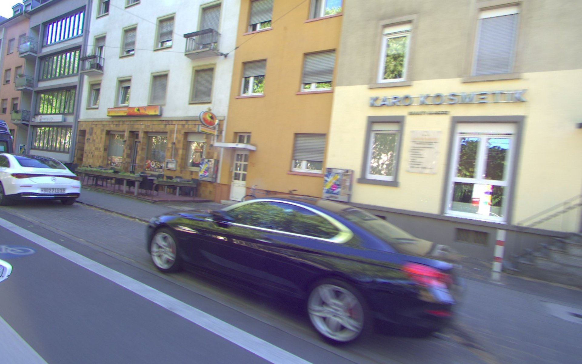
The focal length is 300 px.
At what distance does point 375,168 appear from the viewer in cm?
968

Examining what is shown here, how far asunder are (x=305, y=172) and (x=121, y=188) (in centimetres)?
945

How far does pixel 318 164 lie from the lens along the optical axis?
38.5ft

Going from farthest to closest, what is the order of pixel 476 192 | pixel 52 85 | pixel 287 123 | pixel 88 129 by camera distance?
1. pixel 52 85
2. pixel 88 129
3. pixel 287 123
4. pixel 476 192

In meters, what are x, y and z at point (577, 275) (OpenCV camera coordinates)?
(5.76, 1.66, 6.04)

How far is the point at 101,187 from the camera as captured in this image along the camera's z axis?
14082 millimetres

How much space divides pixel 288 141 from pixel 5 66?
115 feet

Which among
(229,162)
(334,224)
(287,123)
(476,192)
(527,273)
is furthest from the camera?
(229,162)

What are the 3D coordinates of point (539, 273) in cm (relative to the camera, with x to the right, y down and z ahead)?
(526, 171, 637)

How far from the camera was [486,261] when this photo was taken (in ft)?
25.0

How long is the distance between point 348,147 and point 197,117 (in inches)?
337

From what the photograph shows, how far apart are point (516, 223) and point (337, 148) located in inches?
211

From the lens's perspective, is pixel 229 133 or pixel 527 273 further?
pixel 229 133

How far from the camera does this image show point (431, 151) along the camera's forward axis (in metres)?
8.68

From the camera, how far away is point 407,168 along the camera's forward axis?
899cm

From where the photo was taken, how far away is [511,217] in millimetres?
7640

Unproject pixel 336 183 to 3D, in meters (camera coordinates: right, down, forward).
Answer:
(1.46, -0.21, 9.84)

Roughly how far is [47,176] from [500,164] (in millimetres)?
15267

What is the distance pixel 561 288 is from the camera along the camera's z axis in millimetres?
5953

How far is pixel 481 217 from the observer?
26.7ft

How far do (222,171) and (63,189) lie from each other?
20.4 feet

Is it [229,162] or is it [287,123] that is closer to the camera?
[287,123]

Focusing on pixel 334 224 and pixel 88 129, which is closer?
pixel 334 224
